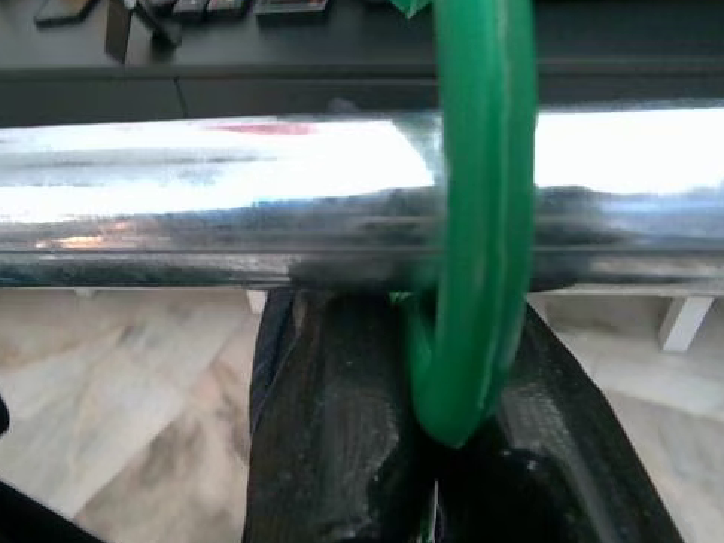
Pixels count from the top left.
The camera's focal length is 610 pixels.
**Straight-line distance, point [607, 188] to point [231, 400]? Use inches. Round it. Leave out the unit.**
40

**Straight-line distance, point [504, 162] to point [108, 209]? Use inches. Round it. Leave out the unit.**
2

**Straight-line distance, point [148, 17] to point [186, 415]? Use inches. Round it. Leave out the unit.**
25

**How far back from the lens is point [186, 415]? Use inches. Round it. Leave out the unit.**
40

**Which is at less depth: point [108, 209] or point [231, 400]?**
point [108, 209]

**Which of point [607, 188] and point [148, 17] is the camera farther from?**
point [148, 17]

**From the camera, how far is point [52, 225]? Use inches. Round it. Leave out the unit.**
3

